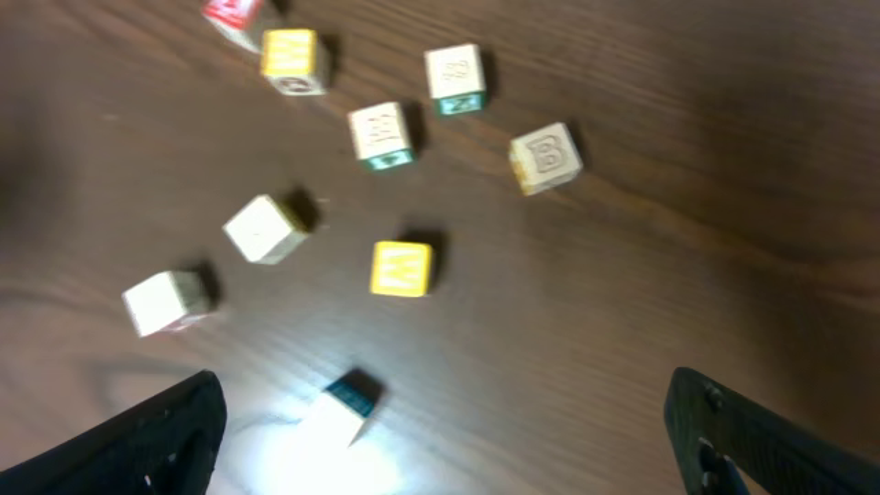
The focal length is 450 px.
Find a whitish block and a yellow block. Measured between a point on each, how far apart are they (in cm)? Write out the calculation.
Whitish block: pixel (545, 160), depth ≈ 25.2 cm
Yellow block: pixel (402, 259), depth ≈ 25.6 cm
Difference in the image plane ≈ 9.8 cm
Depth difference = 25.6 - 25.2 = 0.4 cm
Distance = sqrt(difference in the image plane^2 + depth difference^2) = sqrt(9.8^2 + 0.4^2) = 9.8 cm
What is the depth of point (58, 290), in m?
0.308
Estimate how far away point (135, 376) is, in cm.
29.6
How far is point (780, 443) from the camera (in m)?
0.066
